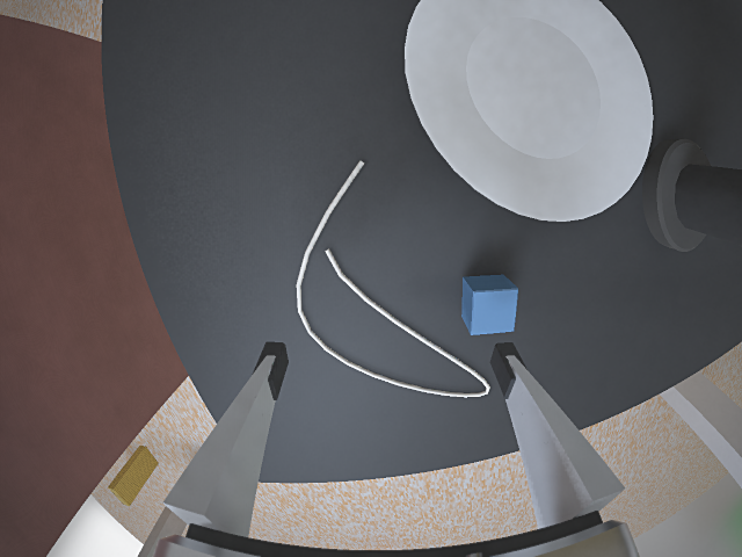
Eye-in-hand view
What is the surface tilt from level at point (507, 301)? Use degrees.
Roughly 0 deg

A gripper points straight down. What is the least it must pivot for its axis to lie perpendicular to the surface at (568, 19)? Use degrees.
Roughly 25 deg

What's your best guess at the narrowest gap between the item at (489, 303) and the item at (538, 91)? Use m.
Roughly 0.041 metres

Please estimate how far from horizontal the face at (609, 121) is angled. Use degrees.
Roughly 25 deg

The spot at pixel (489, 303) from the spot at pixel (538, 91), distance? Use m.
Roughly 0.138 metres

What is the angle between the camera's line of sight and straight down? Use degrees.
Roughly 18 deg

